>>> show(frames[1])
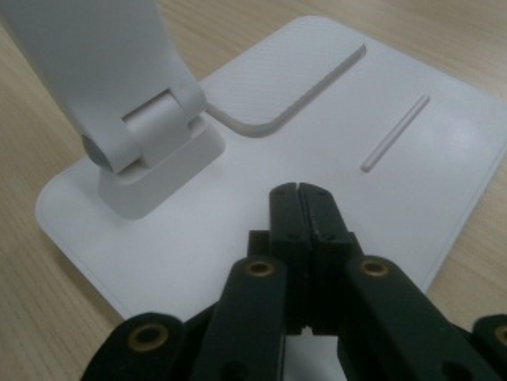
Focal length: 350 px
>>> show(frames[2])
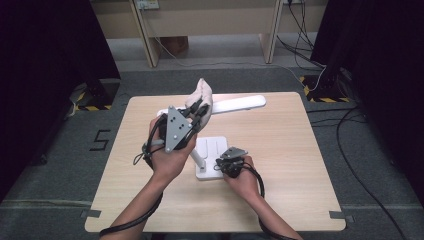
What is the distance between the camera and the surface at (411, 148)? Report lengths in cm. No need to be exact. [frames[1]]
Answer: Around 14 centimetres.
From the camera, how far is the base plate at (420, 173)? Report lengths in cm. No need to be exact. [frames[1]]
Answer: About 13 centimetres from the camera.
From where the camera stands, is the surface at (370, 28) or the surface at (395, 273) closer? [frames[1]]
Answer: the surface at (395, 273)
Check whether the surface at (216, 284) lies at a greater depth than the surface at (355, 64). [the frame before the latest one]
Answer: No
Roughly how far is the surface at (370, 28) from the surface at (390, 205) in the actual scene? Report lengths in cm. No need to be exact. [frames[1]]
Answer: It comes to 15 centimetres.
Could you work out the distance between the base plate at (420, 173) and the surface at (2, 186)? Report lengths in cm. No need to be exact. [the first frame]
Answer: Estimated: 17 centimetres.
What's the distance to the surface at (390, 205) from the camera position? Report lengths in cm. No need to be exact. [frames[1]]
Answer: 12 centimetres, roughly.
